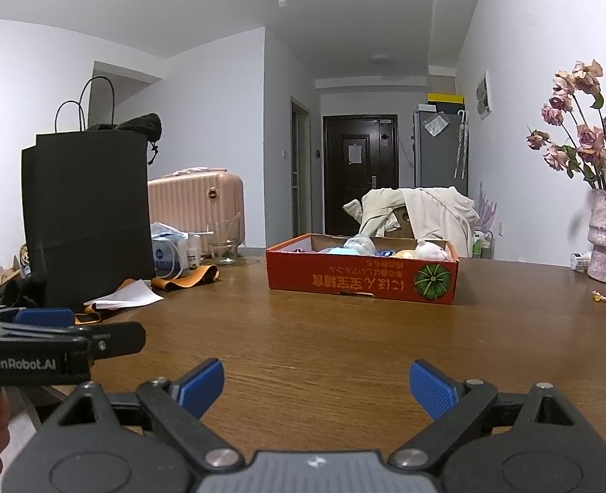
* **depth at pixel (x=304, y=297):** 53.4 centimetres.
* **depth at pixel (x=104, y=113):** 351.0 centimetres.
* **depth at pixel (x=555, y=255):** 102.3 centimetres.
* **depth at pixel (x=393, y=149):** 470.8 centimetres.
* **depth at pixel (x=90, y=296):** 49.7 centimetres.
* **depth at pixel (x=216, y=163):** 318.6 centimetres.
